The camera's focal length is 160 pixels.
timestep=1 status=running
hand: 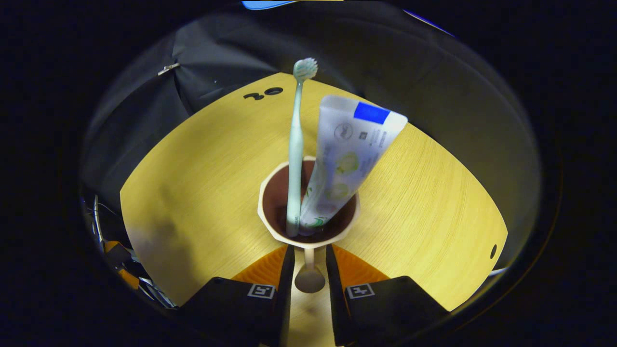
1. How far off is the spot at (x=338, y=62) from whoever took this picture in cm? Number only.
27.7
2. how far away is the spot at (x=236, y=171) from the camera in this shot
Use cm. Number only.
23.9
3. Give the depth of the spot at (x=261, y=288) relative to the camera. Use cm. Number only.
6.2
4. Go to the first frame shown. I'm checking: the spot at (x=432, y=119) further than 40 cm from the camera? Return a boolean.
false
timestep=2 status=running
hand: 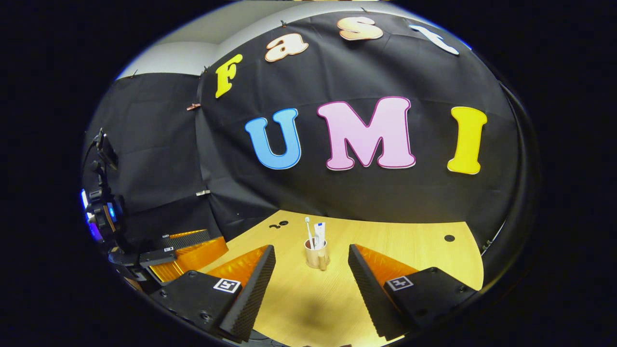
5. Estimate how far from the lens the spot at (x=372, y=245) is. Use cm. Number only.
53.4
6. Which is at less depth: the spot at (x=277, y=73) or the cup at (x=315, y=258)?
cup at (x=315, y=258)
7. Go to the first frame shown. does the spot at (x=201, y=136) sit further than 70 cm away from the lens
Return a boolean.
false
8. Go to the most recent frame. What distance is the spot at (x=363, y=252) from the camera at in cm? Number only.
12.1
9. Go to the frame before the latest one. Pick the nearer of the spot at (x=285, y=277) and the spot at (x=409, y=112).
spot at (x=285, y=277)
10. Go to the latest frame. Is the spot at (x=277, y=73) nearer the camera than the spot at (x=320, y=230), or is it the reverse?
spot at (x=320, y=230)
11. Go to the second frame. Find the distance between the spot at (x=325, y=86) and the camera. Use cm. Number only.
50.7
